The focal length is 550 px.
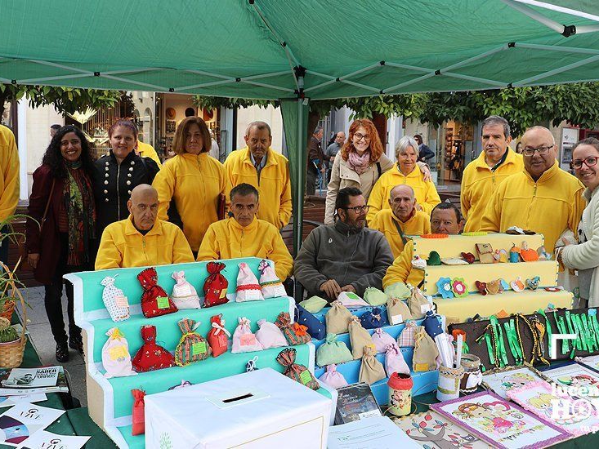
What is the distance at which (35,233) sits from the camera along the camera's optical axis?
3.77 metres

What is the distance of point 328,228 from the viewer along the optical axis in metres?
3.76

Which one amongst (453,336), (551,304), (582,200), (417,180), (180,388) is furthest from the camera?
(417,180)

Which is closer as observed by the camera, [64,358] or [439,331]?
[439,331]

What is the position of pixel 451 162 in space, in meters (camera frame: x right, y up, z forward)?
(5.06, 2.05, 18.28)

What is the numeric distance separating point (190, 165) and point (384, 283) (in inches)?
73.7

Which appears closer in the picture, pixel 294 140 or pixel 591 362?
pixel 591 362

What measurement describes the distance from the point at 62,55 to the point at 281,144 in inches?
411

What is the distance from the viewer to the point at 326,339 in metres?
2.26

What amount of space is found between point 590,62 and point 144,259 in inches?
118

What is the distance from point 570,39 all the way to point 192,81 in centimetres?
278

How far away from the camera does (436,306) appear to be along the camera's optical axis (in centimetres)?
260

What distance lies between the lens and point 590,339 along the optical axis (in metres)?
2.77

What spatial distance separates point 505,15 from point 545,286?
1.49 metres

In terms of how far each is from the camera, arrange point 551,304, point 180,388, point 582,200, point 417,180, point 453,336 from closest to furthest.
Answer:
point 180,388, point 453,336, point 551,304, point 582,200, point 417,180

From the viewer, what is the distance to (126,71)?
165 inches

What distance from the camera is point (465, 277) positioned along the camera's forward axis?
2.80 m

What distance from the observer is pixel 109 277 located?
204 centimetres

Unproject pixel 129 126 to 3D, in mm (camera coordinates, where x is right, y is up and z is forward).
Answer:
(-1272, 730, 4057)

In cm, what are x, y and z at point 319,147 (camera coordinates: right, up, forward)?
(45, 172, 1218)

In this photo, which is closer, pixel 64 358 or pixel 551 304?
pixel 551 304

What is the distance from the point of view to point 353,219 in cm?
361

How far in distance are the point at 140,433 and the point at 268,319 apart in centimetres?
66
